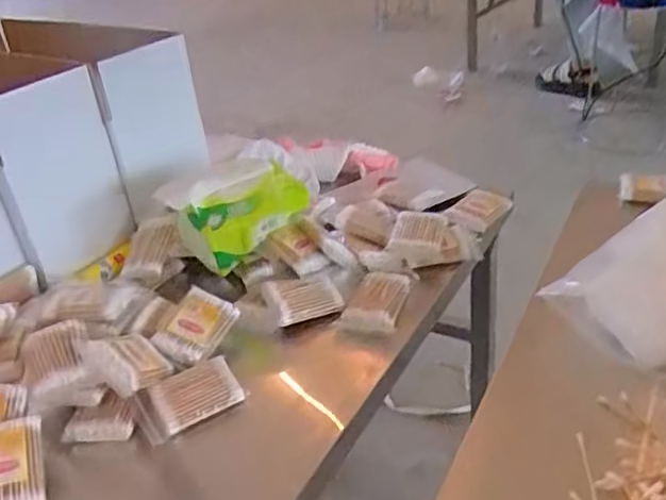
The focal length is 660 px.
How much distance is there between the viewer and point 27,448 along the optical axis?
1.761ft

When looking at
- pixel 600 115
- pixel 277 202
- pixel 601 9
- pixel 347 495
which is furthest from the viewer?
pixel 600 115

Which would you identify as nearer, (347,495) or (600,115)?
(347,495)

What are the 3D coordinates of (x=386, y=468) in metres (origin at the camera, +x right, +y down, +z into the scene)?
(0.090, 0.368, 1.118)

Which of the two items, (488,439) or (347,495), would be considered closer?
(488,439)

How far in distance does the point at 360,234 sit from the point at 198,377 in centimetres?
26.7

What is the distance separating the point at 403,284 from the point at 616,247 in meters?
0.211

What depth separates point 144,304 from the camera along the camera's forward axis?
2.285 feet

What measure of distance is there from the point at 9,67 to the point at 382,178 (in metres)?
0.526

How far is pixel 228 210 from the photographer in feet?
2.353

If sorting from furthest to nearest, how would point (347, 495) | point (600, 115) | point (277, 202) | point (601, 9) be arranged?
point (600, 115)
point (601, 9)
point (347, 495)
point (277, 202)

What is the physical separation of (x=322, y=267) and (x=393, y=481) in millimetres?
541

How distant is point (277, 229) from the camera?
2.434 ft

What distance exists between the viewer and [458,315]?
117.5 centimetres

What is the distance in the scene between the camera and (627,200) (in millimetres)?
824

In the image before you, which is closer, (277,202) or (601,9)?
(277,202)

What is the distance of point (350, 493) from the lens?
1.104m

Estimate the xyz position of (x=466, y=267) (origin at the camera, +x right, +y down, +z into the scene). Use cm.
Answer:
(15.5, 2.0, 77.0)

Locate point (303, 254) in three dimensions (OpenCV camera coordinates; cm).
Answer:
(-3.2, 0.5, 73.4)

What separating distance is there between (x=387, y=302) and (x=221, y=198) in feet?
0.698

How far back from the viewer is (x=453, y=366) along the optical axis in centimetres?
134.0

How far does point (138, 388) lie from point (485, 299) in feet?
1.858

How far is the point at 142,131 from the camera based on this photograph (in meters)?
0.968
